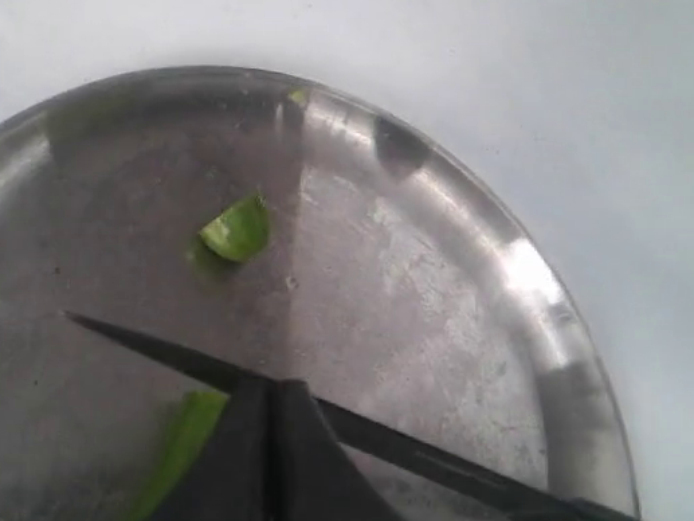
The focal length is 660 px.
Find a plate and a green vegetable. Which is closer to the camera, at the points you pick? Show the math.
Plate: pixel (396, 292), depth ≈ 24.6 cm
Green vegetable: pixel (235, 235), depth ≈ 21.6 cm
Comparison: 21.6 < 24.6
Closer: green vegetable
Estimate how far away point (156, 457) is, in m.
0.190
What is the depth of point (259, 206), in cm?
22.9
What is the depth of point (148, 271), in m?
0.210
